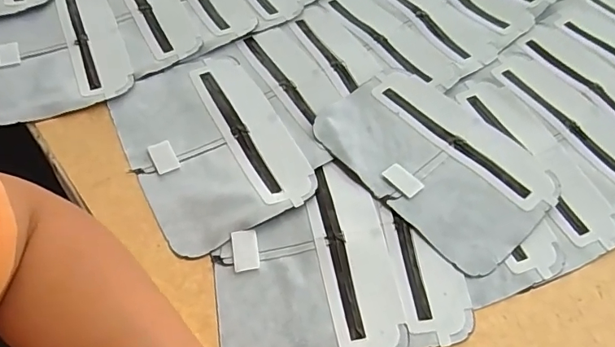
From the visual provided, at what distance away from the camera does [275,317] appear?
0.32m

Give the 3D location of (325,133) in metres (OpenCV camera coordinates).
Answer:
(0.016, -0.034, 0.405)

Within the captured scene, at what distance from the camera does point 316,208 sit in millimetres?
369

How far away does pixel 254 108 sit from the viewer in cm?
42.3

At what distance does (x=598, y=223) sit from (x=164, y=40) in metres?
0.42

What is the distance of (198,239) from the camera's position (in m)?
0.35

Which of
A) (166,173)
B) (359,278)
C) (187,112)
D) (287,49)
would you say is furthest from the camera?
(287,49)

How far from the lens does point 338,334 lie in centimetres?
31.8

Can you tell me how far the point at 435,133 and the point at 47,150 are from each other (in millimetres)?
334

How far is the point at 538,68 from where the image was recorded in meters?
0.47

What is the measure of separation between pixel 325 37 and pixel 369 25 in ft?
0.16

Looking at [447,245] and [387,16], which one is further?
[387,16]

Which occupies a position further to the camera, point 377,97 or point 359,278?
point 377,97

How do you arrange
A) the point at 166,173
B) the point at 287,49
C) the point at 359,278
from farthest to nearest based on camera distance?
1. the point at 287,49
2. the point at 166,173
3. the point at 359,278

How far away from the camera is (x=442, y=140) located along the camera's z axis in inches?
16.18

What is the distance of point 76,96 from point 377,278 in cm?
30.9

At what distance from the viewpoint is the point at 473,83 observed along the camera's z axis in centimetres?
45.3

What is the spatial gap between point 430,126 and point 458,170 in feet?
0.17

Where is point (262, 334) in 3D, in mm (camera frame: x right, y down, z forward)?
(-31, 109, 316)

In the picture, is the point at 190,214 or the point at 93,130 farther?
the point at 93,130

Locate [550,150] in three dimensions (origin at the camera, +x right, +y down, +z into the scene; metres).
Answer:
(0.212, -0.020, 0.405)

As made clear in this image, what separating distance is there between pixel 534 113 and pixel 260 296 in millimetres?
299

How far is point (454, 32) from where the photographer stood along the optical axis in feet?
1.62
